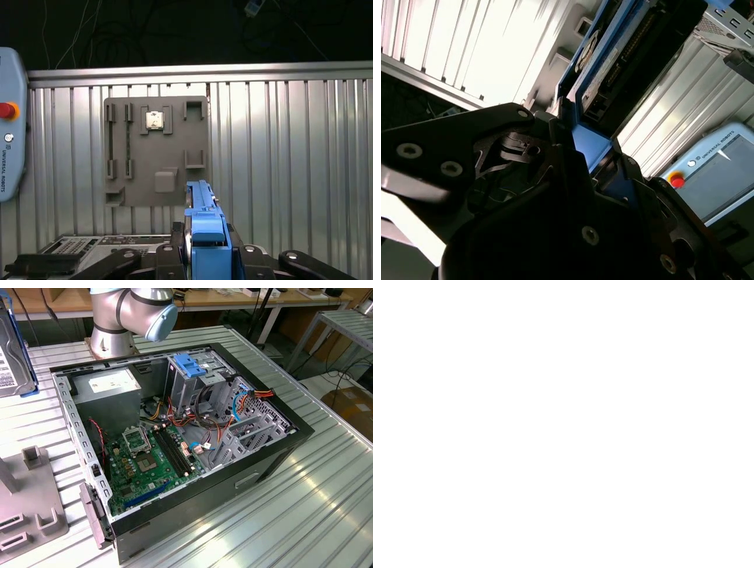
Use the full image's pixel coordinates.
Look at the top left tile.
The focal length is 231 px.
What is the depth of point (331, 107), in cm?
46.9
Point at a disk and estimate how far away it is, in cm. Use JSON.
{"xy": [205, 230], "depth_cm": 12.0}
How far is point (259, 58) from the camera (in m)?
1.317
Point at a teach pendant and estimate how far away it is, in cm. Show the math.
Position in the image: (9, 128)
Edges: (13, 50), (13, 196)
Apparent size = 196 - 50 = 146 px
Actual size ≈ 28.2 cm
Depth = focal length * actual size / apparent size = 231 * 28.2 / 146 = 44.6 cm
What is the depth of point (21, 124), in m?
0.436
